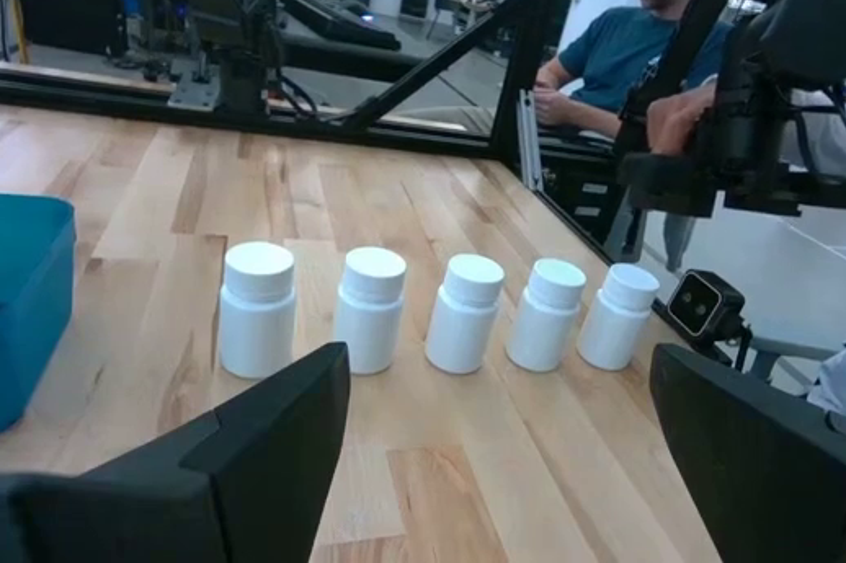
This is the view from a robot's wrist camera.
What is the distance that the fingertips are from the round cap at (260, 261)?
20.6cm

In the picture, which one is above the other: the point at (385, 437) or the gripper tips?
the gripper tips

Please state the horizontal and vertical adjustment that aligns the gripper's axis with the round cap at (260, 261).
left 11.4cm; down 3.4cm

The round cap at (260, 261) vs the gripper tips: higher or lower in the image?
higher

